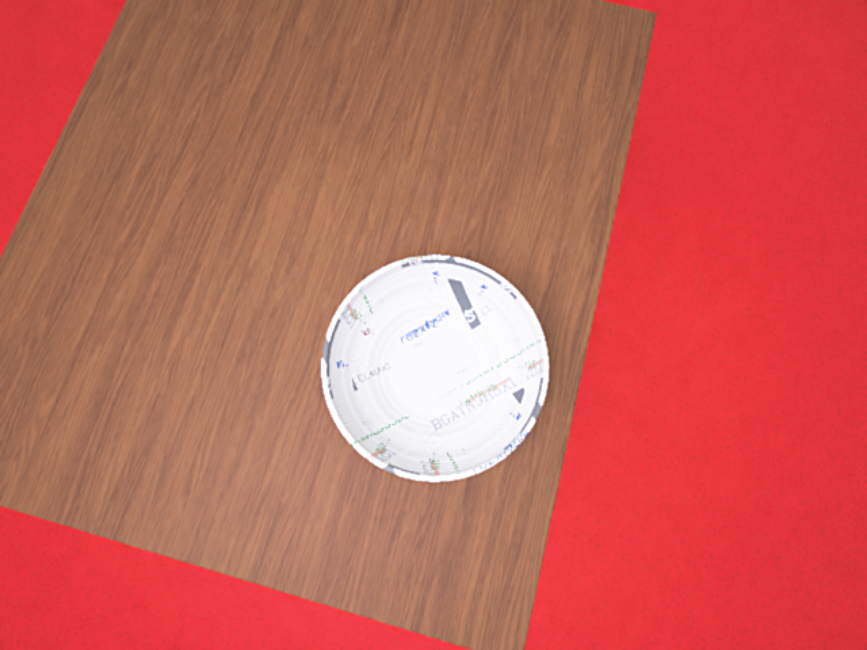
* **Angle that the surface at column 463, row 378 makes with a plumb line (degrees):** 90
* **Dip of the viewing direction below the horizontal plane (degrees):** 78
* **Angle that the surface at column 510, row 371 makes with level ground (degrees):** 40
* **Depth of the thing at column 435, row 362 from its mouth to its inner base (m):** 0.07
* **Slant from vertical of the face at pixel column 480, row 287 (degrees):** 35
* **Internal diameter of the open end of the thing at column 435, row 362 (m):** 0.24
